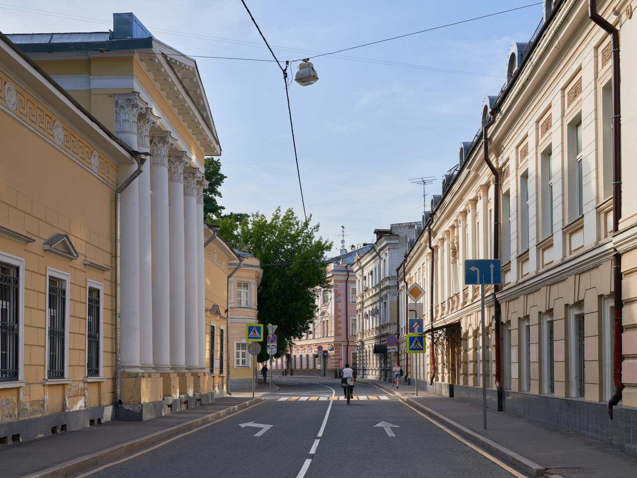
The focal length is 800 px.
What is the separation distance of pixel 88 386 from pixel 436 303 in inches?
1013

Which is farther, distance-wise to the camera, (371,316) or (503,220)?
(371,316)

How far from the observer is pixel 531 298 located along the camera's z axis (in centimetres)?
1981

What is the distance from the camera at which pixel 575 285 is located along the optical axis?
1566cm

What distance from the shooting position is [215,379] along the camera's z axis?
36067mm

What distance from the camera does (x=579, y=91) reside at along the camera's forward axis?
15940 mm

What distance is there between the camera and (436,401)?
1154 inches

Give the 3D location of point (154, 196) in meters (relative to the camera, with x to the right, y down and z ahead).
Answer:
(-4.95, -1.27, 24.27)

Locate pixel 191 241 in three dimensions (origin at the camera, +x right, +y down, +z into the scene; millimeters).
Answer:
(-4505, 101, 28614)

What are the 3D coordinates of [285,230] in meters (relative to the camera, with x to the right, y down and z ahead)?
(-2.50, -0.68, 61.47)

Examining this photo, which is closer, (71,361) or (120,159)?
(71,361)

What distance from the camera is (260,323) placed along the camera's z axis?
6013 cm

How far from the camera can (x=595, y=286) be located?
1420cm

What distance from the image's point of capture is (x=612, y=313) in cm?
1380

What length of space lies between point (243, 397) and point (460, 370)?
980 cm

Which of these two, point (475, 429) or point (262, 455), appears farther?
point (475, 429)

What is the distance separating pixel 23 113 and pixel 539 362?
40.9 ft

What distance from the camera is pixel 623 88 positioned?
41.6 ft

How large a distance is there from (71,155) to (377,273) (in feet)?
199

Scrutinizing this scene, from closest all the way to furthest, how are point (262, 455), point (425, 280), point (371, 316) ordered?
point (262, 455)
point (425, 280)
point (371, 316)

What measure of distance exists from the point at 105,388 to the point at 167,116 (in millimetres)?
9808

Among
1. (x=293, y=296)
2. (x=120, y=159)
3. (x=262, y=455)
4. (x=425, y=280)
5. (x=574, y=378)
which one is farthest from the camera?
(x=293, y=296)

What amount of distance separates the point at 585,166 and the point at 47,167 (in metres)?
10.3
